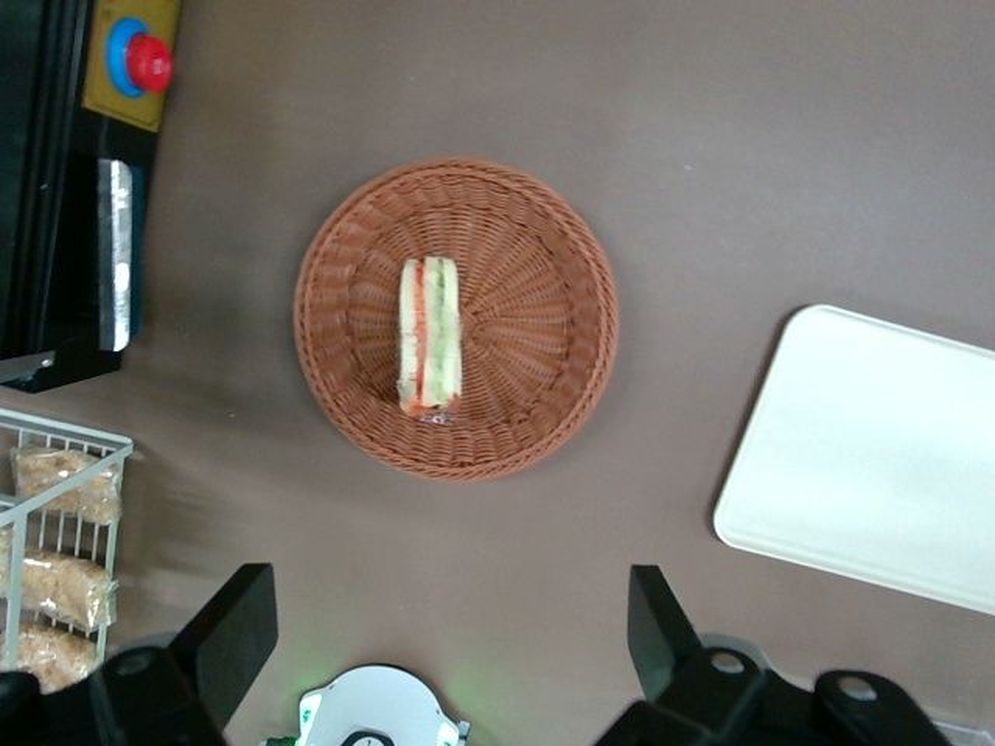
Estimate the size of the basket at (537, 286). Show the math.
Real size ≈ 29.1 cm
Edge pixels: (457, 159), (457, 479)
Apparent size = 479 − 159 = 320 px
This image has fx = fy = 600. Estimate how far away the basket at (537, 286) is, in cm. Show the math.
Distance = focal length × real size / apparent size = 600 × 29.1 / 320 = 54.6 cm
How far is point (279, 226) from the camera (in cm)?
58.5
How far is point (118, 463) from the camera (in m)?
0.618
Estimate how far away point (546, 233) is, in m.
0.553
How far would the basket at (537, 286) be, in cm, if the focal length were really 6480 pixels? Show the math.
Distance = focal length × real size / apparent size = 6480 × 29.1 / 320 = 589.3 cm
